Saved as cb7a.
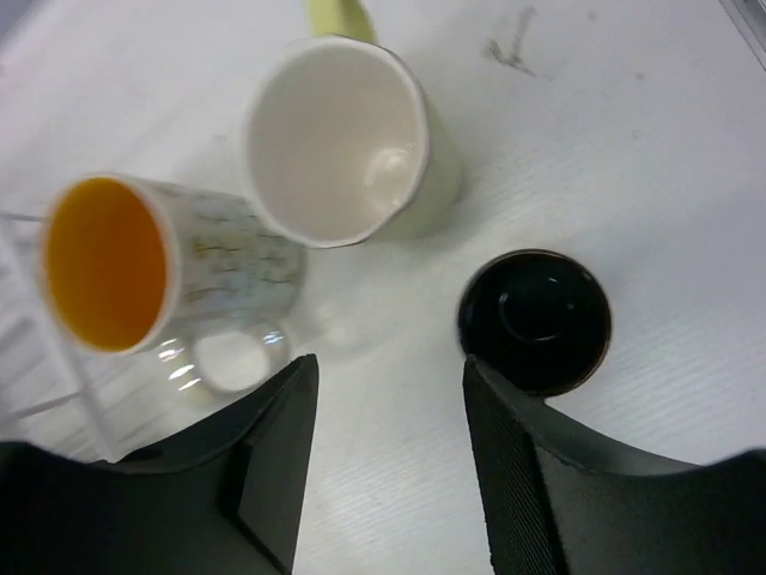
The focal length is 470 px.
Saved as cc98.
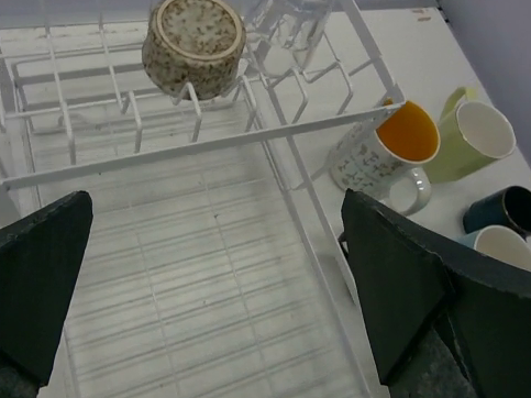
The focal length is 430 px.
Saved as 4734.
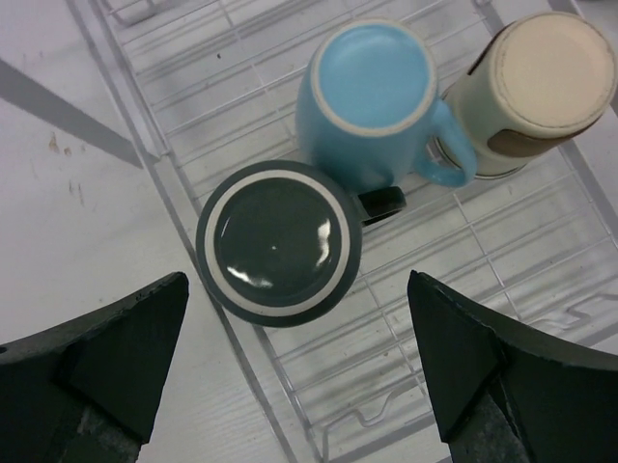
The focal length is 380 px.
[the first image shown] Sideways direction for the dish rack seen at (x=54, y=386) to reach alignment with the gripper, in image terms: right.
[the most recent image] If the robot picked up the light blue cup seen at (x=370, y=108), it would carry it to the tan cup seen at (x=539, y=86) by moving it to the right in the frame.
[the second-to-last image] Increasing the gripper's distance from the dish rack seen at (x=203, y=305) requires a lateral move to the right.
